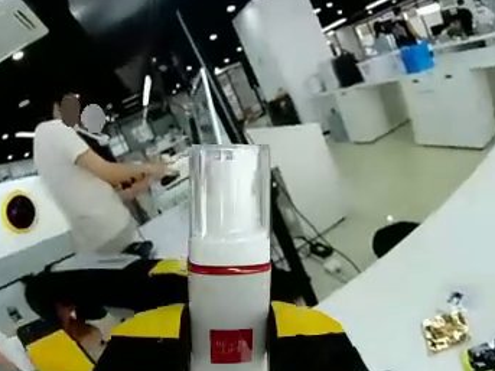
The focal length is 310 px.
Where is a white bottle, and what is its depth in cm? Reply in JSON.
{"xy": [231, 243], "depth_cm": 9.1}
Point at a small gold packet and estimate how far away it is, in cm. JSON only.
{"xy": [446, 329], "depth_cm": 28.7}
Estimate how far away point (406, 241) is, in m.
0.510
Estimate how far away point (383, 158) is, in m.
2.884
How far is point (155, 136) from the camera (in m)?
4.647
